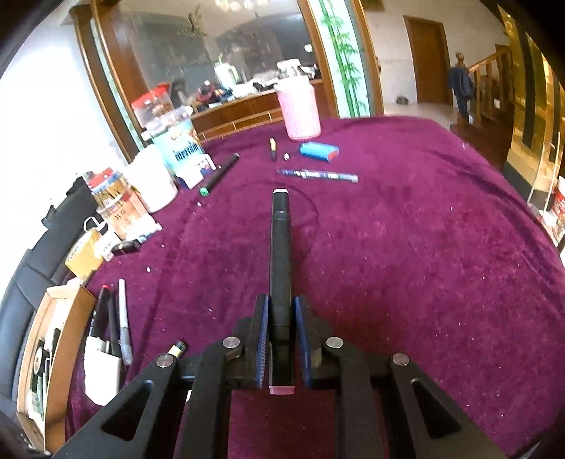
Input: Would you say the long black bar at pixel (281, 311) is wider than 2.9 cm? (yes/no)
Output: No.
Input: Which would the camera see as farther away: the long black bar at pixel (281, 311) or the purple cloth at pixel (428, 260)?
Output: The purple cloth.
